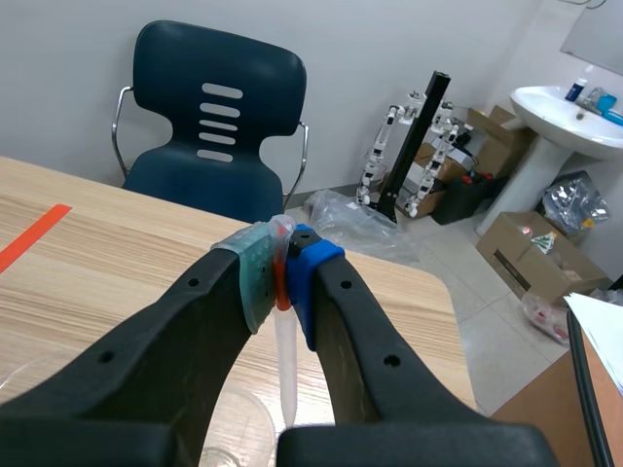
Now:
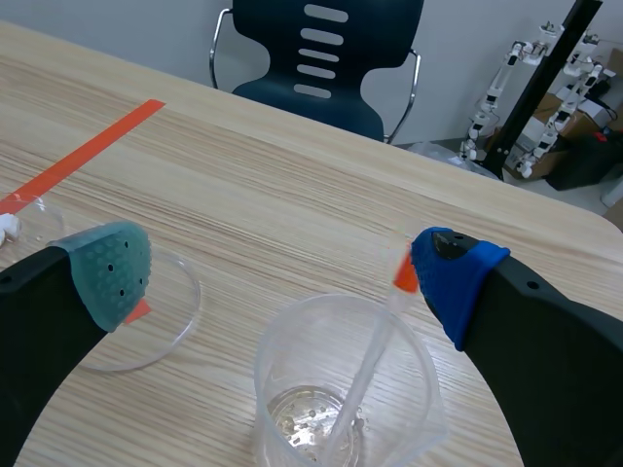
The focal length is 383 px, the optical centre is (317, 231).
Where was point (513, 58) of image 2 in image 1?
[390, 119]
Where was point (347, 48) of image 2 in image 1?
[243, 119]
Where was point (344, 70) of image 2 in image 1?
[242, 138]
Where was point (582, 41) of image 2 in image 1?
[441, 107]
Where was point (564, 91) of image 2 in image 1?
[436, 141]
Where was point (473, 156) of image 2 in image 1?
[367, 201]
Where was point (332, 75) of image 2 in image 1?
[232, 141]
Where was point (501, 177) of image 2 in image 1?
[394, 217]
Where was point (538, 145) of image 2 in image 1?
[420, 188]
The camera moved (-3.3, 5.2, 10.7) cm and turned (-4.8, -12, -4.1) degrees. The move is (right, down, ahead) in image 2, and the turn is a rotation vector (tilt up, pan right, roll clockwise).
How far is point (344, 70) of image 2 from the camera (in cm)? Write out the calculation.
In image 1: (242, 138)
Lens distortion: small
Corrected for the turn = (242, 138) rotated by (4.8, 12, 4.1) degrees = (330, 103)
Shift in y = 103 - 70 = 33 px
Pixels from centre = 103 - 231 = -128 px
Depth = (focal length * move down - pixels from centre * move ahead) / shift = (383 * 5.2 - (-128) * 10.7) / 33 = (1991.6 - (-1369.6)) / 33 = 3361.2 / 33 = 101.9 cm
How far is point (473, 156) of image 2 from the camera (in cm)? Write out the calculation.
In image 1: (367, 201)
Lens distortion: small
Corrected for the turn = (367, 201) rotated by (4.8, 12, 4.1) degrees = (457, 173)
Shift in y = 173 - 156 = 17 px
Pixels from centre = 173 - 231 = -58 px
Depth = (focal length * move down - pixels from centre * move ahead) / shift = (383 * 5.2 - (-58) * 10.7) / 17 = (1991.6 - (-620.6)) / 17 = 2612.2 / 17 = 153.7 cm
